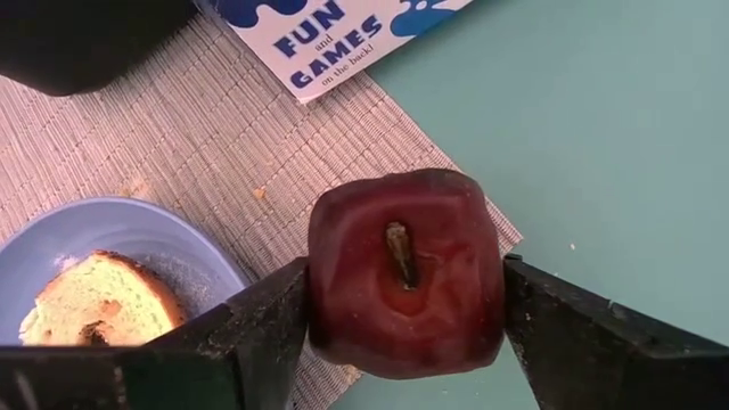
the plate at x=122, y=226 is the destination; in depth from the camera, the fruit at x=406, y=275 goes farther
The side of the image the plate at x=122, y=226 must move toward to reach the fruit at x=406, y=275 is the right.
